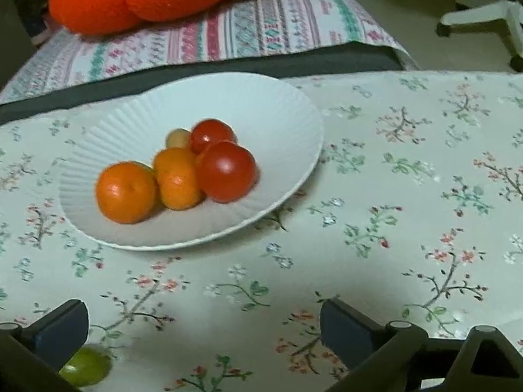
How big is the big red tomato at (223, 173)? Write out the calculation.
Physical size: about 4.1 cm
Edges: (203, 191), (248, 151)
Size in the image = sqrt((248 - 203)^2 + (191 - 151)^2) = 60 px
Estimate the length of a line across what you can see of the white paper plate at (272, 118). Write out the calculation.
Physical size: about 20.5 cm
Edges: (62, 204), (322, 118)
Size in the image = sqrt((322 - 62)^2 + (204 - 118)^2) = 274 px
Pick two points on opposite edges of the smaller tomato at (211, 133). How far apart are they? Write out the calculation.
Physical size: about 3.4 cm
Edges: (190, 141), (230, 127)
Size in the image = sqrt((230 - 190)^2 + (141 - 127)^2) = 42 px
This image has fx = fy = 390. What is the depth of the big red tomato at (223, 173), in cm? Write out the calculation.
Depth = focal length * physical size / size in the image = 390 * 4.1 / 60 = 26.6 cm
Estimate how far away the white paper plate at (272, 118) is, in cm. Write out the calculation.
Depth = focal length * physical size / size in the image = 390 * 20.5 / 274 = 29.2 cm
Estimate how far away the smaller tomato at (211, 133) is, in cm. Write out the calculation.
Depth = focal length * physical size / size in the image = 390 * 3.4 / 42 = 31.6 cm
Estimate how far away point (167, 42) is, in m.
0.436
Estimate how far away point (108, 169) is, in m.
0.259
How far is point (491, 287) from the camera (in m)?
0.194
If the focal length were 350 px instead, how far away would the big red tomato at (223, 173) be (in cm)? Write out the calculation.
Depth = focal length * physical size / size in the image = 350 * 4.1 / 60 = 23.9 cm
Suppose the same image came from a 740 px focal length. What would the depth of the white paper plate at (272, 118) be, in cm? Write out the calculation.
Depth = focal length * physical size / size in the image = 740 * 20.5 / 274 = 55.4 cm
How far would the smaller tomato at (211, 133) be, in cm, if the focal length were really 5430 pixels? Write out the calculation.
Depth = focal length * physical size / size in the image = 5430 * 3.4 / 42 = 439.6 cm
